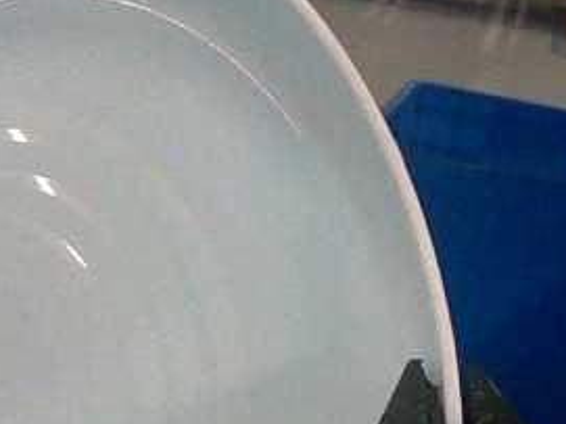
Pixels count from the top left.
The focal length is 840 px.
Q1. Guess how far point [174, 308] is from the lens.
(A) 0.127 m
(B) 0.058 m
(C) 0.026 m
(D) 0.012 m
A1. (A) 0.127 m

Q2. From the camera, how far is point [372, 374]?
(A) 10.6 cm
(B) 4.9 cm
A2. (A) 10.6 cm

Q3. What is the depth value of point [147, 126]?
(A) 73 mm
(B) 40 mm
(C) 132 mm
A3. (C) 132 mm

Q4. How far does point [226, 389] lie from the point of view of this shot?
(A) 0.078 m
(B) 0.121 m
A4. (B) 0.121 m

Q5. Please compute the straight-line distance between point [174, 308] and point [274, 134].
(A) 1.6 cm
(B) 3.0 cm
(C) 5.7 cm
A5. (B) 3.0 cm

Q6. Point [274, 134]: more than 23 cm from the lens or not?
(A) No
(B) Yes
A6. (A) No

